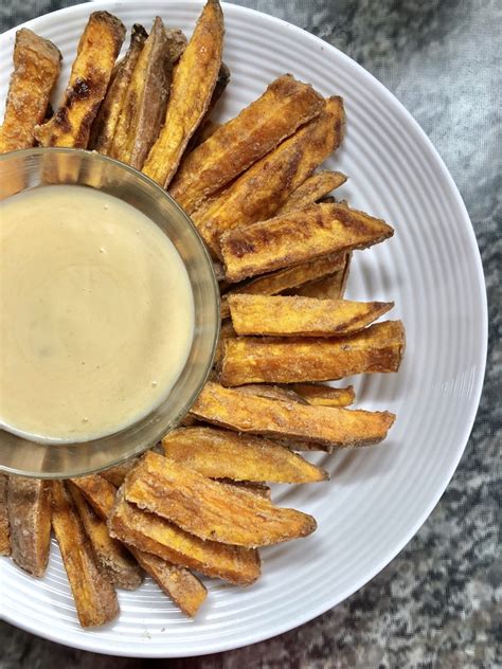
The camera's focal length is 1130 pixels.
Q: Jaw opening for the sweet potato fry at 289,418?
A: 1.4 centimetres
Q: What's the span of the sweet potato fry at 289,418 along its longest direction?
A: 7.8 centimetres
